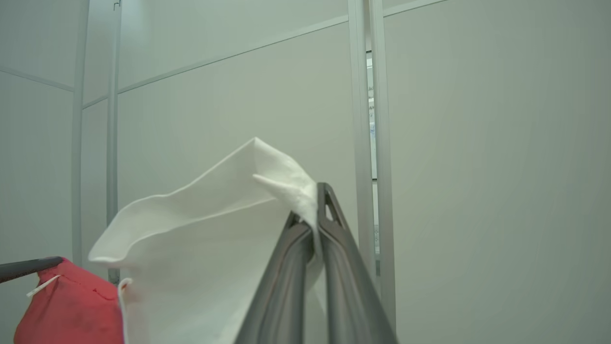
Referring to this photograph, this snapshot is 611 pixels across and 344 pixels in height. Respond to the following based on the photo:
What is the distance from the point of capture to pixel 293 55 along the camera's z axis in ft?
1.642

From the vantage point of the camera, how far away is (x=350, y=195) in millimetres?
460

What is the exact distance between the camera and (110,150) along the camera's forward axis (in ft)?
2.323

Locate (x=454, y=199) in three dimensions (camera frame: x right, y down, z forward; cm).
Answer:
(24.4, 4.6, 39.3)

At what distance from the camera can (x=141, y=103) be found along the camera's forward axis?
663mm

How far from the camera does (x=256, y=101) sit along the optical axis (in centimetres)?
53.0

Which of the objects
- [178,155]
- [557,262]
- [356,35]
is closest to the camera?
[557,262]

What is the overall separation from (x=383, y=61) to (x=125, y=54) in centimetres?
73.1

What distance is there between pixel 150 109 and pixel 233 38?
1.004 feet

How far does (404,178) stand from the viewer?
427 millimetres

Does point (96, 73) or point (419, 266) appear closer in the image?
point (419, 266)

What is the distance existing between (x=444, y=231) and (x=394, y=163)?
13.9cm

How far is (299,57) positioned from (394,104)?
0.708 ft

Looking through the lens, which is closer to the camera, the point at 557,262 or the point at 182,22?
the point at 557,262

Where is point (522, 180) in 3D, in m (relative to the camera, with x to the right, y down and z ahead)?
(0.326, 0.013, 0.353)

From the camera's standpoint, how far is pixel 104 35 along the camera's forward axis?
0.736m

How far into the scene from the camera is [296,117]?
49.9cm

